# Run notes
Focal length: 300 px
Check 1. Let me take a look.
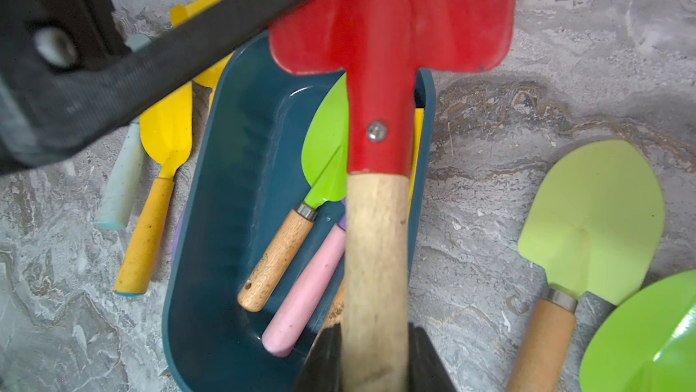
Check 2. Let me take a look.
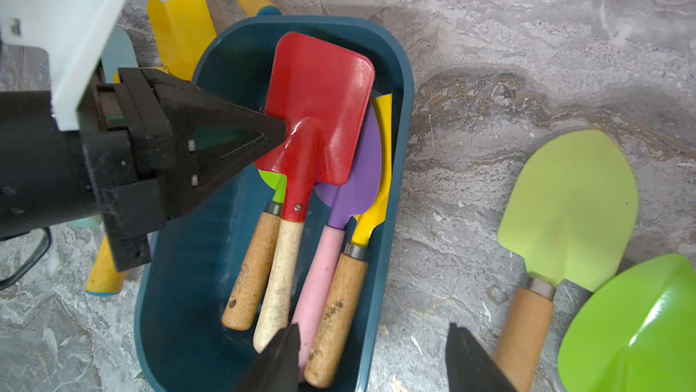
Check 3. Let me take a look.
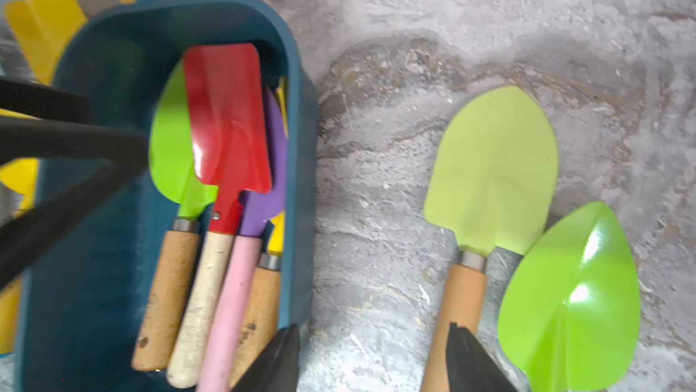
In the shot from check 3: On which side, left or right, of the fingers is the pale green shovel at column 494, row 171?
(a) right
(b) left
(a) right

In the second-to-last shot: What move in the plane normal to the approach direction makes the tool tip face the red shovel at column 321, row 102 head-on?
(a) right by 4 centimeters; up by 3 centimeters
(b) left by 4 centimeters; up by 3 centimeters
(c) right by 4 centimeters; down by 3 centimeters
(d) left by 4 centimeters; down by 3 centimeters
(b) left by 4 centimeters; up by 3 centimeters

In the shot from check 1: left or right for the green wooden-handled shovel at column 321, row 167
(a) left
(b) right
(a) left

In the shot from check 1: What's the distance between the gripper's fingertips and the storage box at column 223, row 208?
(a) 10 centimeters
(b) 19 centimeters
(b) 19 centimeters

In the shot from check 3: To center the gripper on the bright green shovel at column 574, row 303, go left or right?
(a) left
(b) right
(b) right

